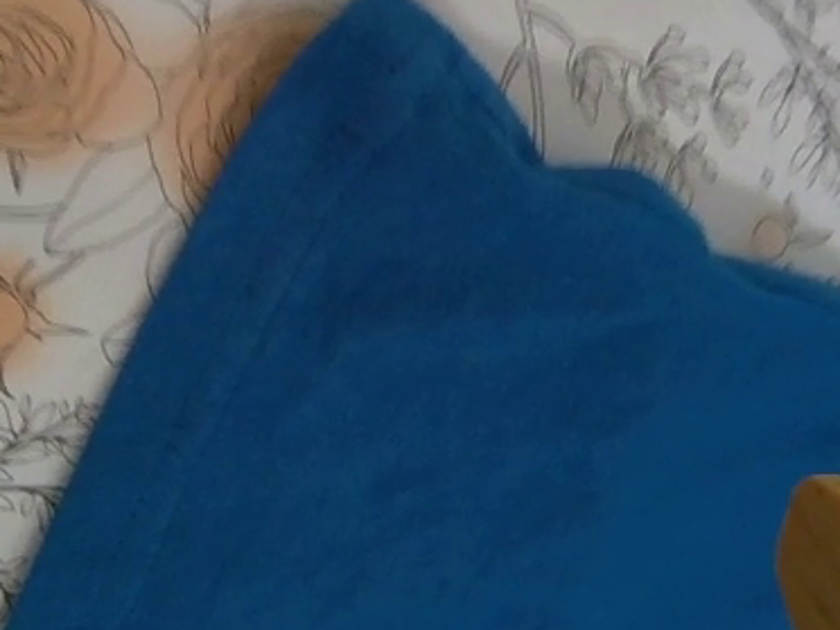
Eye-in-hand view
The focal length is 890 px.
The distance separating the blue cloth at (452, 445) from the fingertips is 64 mm.
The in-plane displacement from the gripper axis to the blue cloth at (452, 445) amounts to 20 mm to the right and 33 mm down.
